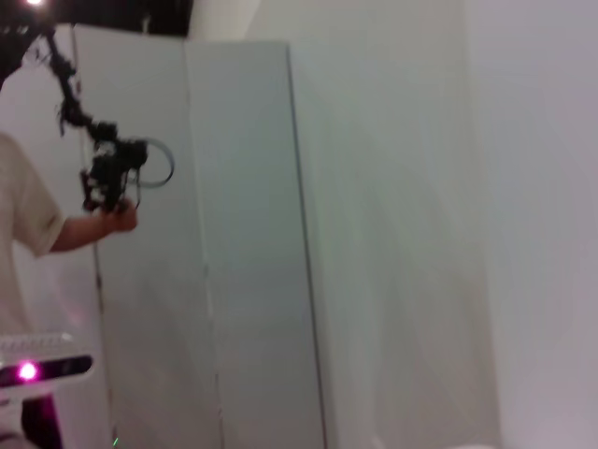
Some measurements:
Input: How far does pixel (x=507, y=108) lie from the point of view of this shot in meters?
Output: 0.68 meters
Input: How far does pixel (x=197, y=277) lie from the point of view of this shot in meters?
Output: 1.73 meters
Input: Say whether pixel (x=342, y=22) is located less than 0.56 meters from the camera that shot this.
Output: nope
Input: What is the true 3D distance from pixel (x=342, y=22) to pixel (x=576, y=206) in meters?
Output: 0.83 meters
Input: Pixel (x=406, y=346) is how far from the camera in meters?
Output: 1.11 meters
